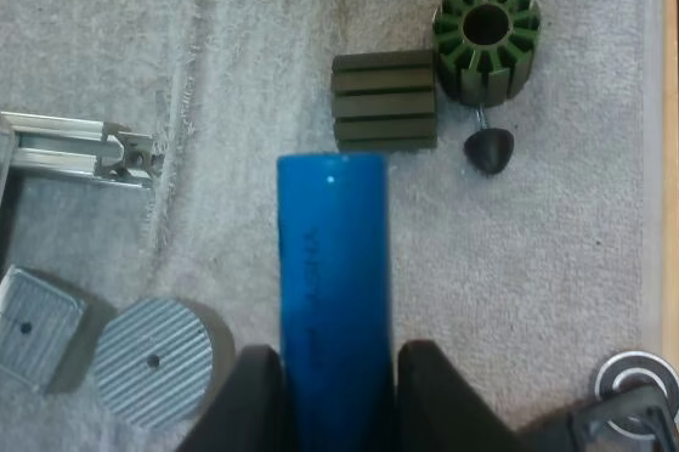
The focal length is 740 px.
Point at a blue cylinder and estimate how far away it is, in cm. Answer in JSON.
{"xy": [337, 305], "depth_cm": 9.5}
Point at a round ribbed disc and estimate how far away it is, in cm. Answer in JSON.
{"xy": [153, 361], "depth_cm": 28.8}
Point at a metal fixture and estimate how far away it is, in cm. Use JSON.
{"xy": [485, 23], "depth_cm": 28.5}
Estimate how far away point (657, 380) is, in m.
0.269
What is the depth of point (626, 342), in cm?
28.2
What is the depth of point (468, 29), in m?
0.285
